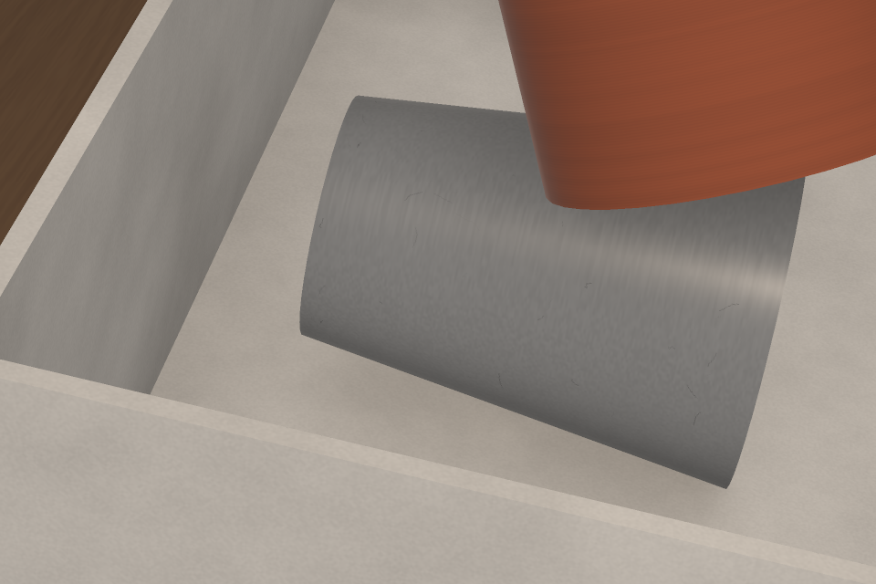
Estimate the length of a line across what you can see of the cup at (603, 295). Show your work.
Actual size ≈ 10.5 cm
Opposite edges: (313, 228), (772, 334)
Size in the image = √((772 - 313)² + (334 - 228)²) = 471 px
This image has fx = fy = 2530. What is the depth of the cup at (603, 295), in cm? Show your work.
Distance = focal length × actual size / size in the image = 2530 × 10.5 / 471 = 56.4 cm
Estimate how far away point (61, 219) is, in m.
0.461
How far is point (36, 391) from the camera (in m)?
0.410
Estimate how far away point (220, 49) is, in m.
0.585
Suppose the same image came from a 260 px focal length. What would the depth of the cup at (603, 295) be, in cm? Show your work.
Distance = focal length × actual size / size in the image = 260 × 10.5 / 471 = 5.8 cm
